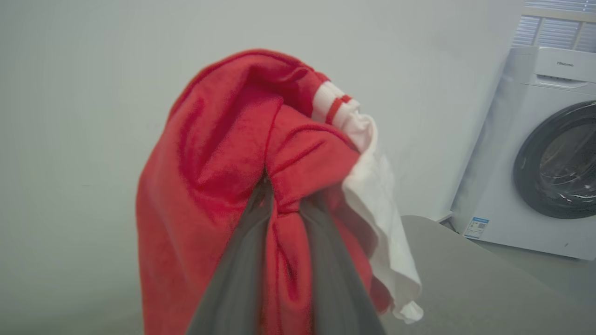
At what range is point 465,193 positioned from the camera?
861 millimetres

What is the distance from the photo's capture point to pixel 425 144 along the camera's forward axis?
69.9 centimetres

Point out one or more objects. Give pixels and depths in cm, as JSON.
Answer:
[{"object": "white washing machine", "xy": [535, 163], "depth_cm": 75.1}]

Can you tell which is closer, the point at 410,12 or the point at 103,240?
the point at 103,240

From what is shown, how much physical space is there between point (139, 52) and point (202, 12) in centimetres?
11.5

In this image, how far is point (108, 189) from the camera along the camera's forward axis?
0.376 meters

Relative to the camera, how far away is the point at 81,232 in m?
0.380

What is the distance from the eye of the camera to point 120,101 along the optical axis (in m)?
0.345

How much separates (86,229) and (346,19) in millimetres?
621

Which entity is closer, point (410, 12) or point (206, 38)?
point (206, 38)

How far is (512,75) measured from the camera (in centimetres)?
71.3

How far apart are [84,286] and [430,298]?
0.634 metres

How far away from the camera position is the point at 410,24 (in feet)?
1.723

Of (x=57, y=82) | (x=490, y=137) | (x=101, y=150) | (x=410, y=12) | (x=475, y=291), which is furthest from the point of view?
(x=490, y=137)

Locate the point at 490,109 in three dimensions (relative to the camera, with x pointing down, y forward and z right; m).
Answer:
(-0.183, 0.782, 0.686)

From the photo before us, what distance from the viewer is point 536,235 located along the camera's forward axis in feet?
2.810

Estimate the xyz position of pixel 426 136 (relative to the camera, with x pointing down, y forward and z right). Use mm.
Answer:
(-76, 686, 395)

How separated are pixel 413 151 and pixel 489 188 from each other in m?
0.407
